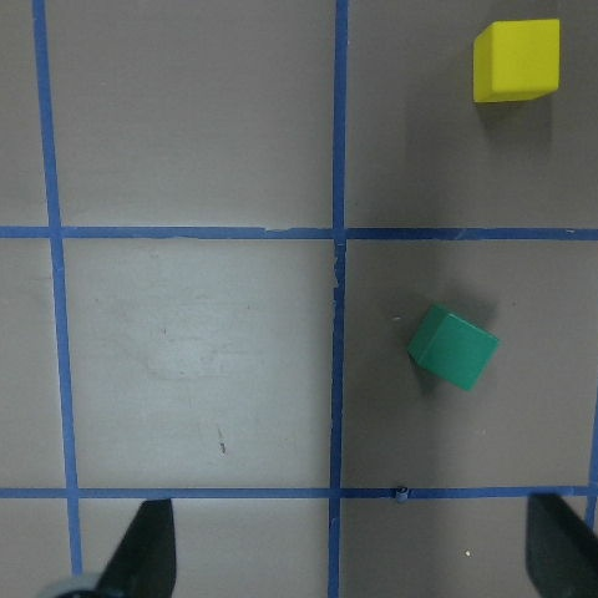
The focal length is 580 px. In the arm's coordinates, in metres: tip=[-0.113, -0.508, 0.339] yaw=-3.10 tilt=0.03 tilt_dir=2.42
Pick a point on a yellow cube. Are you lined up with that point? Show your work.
Yellow cube: pixel (515, 52)
Where the gripper would land: (309, 314)
Offset right in the picture ≈ 0.151 m
Offset up in the picture ≈ 0.199 m
Picture right, in the arm's axes = (cos(yaw), sin(yaw)) = (cos(-3.10), sin(-3.10)) = (-0.999, -0.042)
Picture up, in the arm's axes = (-sin(yaw), cos(yaw)) = (0.042, -0.999)
Move = offset right × picture right + offset up × picture up = 0.151 × (-0.999, -0.042) + 0.199 × (0.042, -0.999) = (-0.142, -0.205) m
New position = tip + move = (-0.113, -0.508) + (-0.142, -0.205) = (-0.255, -0.713) m
Distance to move = √((-0.142)² + (-0.205)²) = 0.249 m
Lined up (within 0.02 m)? 0.249 ≥ 0.02, so no
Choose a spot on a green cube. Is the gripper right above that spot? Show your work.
Green cube: pixel (449, 345)
Where the gripper would land: (309, 314)
Offset right in the picture ≈ 0.107 m
Offset up in the picture ≈ -0.018 m
Picture right, in the arm's axes = (cos(yaw), sin(yaw)) = (cos(-3.10), sin(-3.10)) = (-0.999, -0.042)
Picture up, in the arm's axes = (-sin(yaw), cos(yaw)) = (0.042, -0.999)
Move = offset right × picture right + offset up × picture up = 0.107 × (-0.999, -0.042) + (-0.018) × (0.042, -0.999) = (-0.108, 0.013) m
New position = tip + move = (-0.113, -0.508) + (-0.108, 0.013) = (-0.221, -0.495) m
Distance to move = √((-0.108)² + 0.013²) = 0.109 m
Lined up (within 0.02 m)? 0.109 ≥ 0.02, so no
